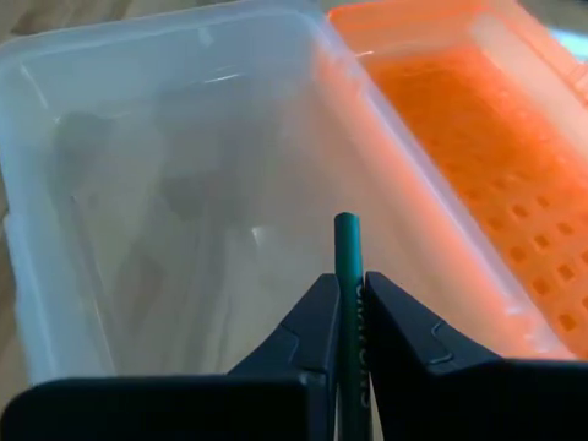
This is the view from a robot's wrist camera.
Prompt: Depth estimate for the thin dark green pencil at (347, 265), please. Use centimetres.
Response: The camera is 9.9 centimetres from the thin dark green pencil at (347, 265).

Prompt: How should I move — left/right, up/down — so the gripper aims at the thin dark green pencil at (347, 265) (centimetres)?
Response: 0.2 centimetres to the left and 1.1 centimetres up in the gripper frame.

